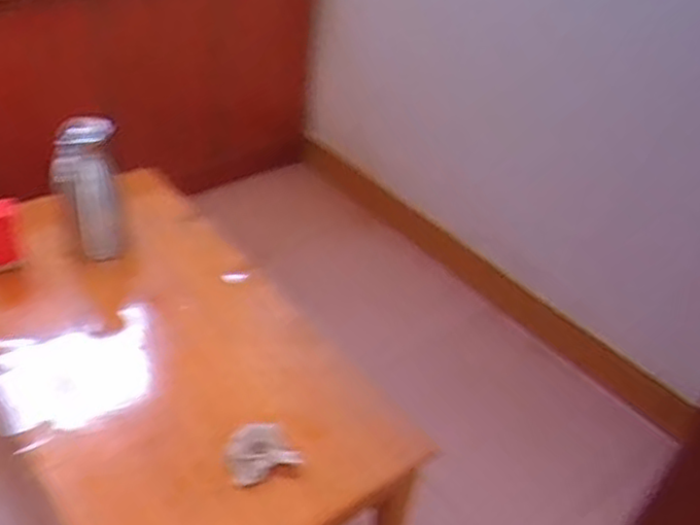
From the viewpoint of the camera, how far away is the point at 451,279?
260.7cm

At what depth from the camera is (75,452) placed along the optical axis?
1176mm

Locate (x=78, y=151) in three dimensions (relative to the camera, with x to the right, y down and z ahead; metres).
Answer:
(-0.558, -0.228, 1.485)

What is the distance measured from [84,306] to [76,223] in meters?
0.202

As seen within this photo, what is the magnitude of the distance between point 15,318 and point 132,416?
1.720 ft

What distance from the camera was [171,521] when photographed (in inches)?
45.84

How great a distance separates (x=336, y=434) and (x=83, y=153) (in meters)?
0.781

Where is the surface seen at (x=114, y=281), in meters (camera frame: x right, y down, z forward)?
(-0.532, 0.043, 1.630)

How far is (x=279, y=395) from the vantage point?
1302 millimetres

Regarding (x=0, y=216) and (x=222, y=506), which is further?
(x=0, y=216)

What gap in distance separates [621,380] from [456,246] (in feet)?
2.200

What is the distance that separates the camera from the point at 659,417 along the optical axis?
6.709ft

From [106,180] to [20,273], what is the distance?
285 millimetres

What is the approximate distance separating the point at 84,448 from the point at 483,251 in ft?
4.932

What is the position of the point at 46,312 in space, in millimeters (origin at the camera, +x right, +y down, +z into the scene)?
(-685, 113, 1621)

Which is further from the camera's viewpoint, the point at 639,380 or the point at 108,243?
the point at 639,380

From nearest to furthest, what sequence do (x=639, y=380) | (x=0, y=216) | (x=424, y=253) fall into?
(x=0, y=216) → (x=639, y=380) → (x=424, y=253)

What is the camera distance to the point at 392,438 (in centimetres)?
126.1

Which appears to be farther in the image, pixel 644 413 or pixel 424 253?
pixel 424 253

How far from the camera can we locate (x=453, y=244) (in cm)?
249.2

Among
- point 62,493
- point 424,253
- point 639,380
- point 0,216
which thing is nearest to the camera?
point 62,493

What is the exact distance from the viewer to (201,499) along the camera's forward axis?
46.75 inches

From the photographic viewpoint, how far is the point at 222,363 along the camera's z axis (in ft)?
4.767
